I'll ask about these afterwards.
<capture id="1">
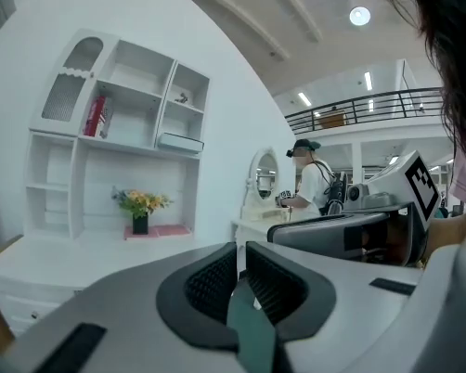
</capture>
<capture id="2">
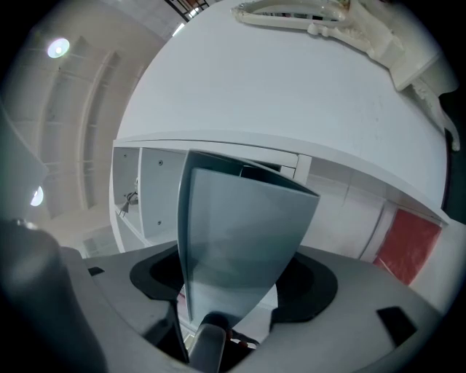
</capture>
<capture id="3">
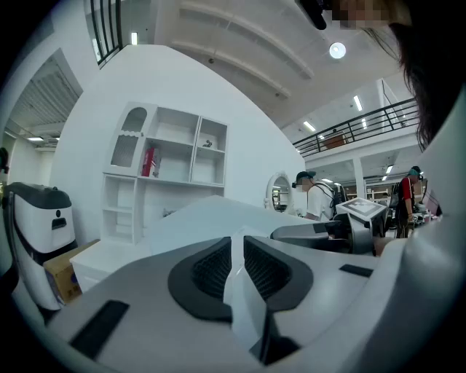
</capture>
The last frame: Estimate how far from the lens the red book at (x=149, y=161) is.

0.74 m

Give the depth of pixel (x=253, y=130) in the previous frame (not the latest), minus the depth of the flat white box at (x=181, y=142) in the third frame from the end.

-0.40 m

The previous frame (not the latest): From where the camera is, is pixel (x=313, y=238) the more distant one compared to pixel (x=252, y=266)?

yes

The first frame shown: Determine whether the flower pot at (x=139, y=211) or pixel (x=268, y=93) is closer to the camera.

the flower pot at (x=139, y=211)

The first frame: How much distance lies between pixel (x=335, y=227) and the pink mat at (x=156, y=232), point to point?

0.96 m

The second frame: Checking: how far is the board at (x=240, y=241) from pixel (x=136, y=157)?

0.60 m

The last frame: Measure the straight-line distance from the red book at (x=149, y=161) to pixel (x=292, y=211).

1.99 m

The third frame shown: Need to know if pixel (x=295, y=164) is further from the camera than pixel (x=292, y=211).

yes

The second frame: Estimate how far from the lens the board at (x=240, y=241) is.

0.06 m

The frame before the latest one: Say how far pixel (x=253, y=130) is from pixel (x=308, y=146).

0.27 m

